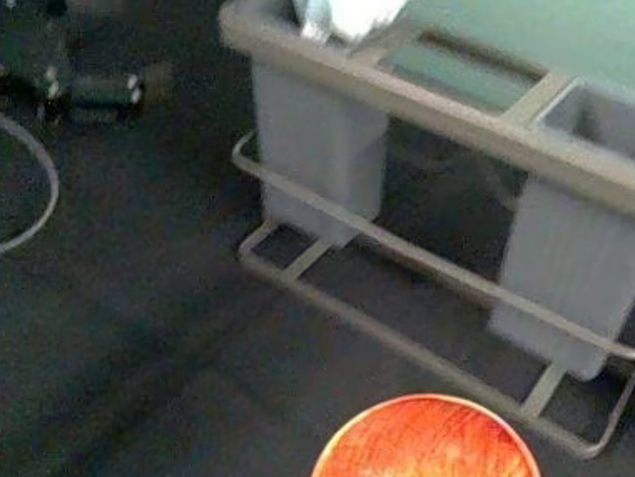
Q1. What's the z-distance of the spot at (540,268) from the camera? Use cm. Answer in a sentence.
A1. From the lens, the spot at (540,268) is about 28.4 cm away.

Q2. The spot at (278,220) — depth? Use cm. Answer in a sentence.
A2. The depth at the spot at (278,220) is 44.5 cm.

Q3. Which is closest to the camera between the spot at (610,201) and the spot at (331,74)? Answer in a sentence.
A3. Looking at the spot at (610,201) and the spot at (331,74), the camera sits closer to the spot at (610,201).

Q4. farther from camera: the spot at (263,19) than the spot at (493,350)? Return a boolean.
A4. False

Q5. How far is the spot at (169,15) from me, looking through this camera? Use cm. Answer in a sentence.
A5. The spot at (169,15) sits 67.5 cm from the camera.

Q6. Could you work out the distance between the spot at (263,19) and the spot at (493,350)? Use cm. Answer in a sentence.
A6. The actual distance between the spot at (263,19) and the spot at (493,350) is close to 21.7 cm.

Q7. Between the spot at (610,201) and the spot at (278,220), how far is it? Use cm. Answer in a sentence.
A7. Between the spot at (278,220) and the spot at (610,201), the distance is 25.0 cm.

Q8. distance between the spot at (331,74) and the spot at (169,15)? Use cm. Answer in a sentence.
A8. Measured point to point, the spot at (331,74) and the spot at (169,15) are 44.1 cm apart.

